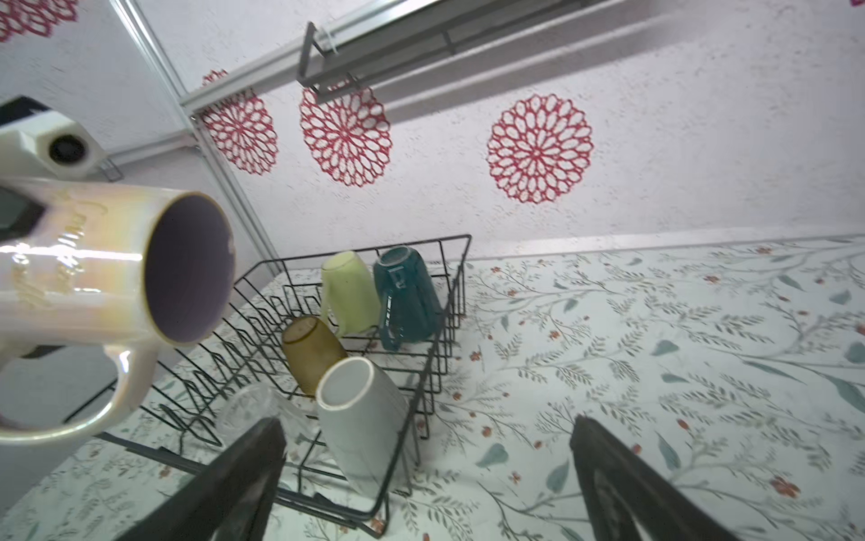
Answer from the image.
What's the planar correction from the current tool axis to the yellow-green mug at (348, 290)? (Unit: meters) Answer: 0.117 meters to the left and 0.151 meters down
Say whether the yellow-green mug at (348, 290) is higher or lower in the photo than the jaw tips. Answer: higher
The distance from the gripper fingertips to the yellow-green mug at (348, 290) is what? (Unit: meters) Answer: around 0.379 meters
